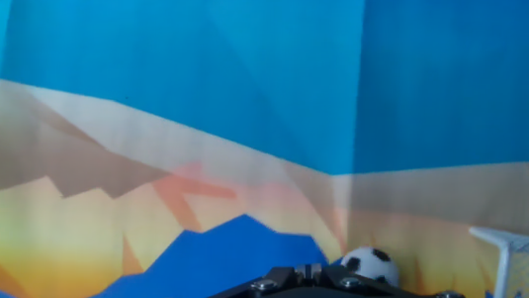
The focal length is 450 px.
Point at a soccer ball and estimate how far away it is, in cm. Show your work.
Pixel: (367, 261)
Opposite edges: (346, 255), (398, 271)
Apparent size = sqrt((398 - 346)**2 + (271 - 255)**2) = 54 px
Physical size ~ 3.1 cm
Distance = focal length * physical size / apparent size = 450 * 3.1 / 54 = 25.8 cm
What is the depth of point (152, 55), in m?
0.29
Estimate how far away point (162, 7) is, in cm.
29.0
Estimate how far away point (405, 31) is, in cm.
28.6
